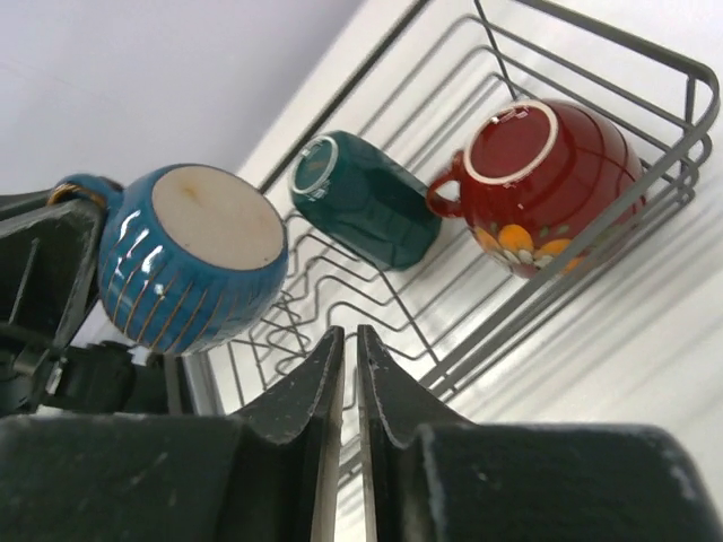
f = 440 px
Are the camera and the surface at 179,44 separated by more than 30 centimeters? yes
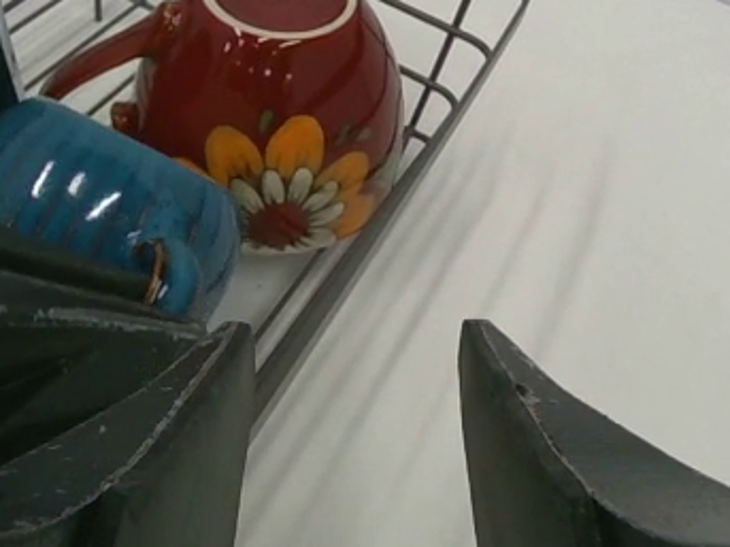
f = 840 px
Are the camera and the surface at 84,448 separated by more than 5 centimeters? yes
